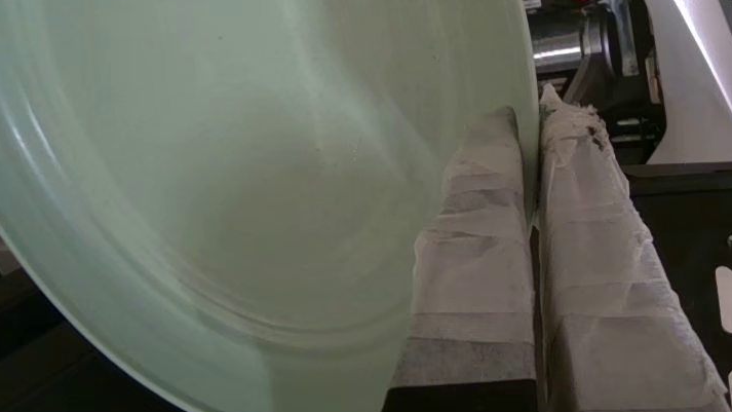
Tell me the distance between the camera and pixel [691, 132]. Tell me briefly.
Close to 31.9 inches.
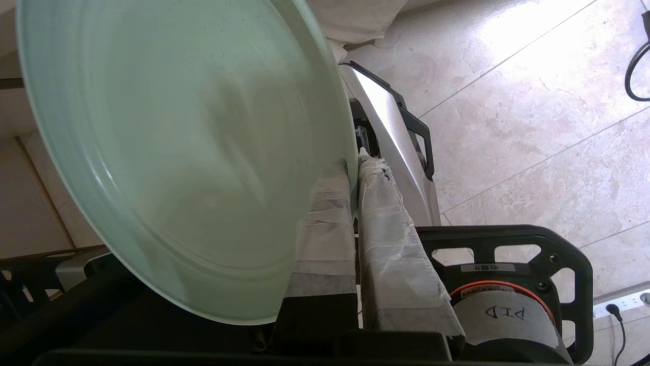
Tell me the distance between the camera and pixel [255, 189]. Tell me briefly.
Close to 6.8 inches.
